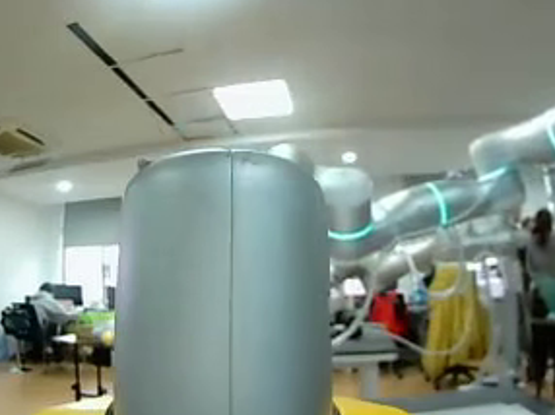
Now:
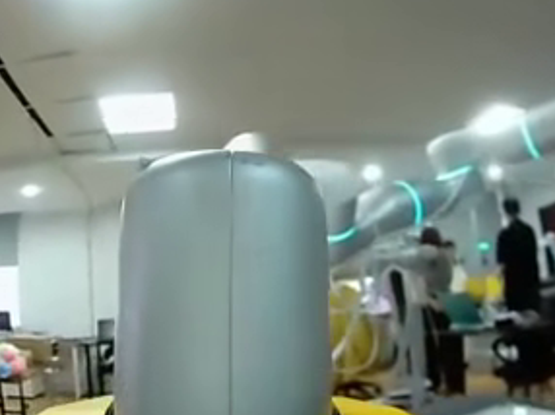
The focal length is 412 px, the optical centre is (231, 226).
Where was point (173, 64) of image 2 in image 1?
[277, 55]
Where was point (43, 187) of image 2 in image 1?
hidden
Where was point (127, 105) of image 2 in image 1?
[241, 93]
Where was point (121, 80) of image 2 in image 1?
[231, 71]
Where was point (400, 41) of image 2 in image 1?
[496, 17]
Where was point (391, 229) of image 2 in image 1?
[411, 226]
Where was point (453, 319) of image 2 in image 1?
[551, 308]
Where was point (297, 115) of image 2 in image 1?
[408, 95]
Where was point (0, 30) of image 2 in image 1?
[108, 35]
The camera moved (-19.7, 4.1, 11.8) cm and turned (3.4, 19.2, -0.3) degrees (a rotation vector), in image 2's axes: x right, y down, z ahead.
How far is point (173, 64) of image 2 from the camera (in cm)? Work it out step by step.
In image 1: (277, 55)
Lens distortion: too large to triangulate
Estimated depth ≈ 264.2 cm
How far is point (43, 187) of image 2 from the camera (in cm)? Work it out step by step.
In image 1: hidden, so can't triangulate
Estimated depth ≈ 435.8 cm
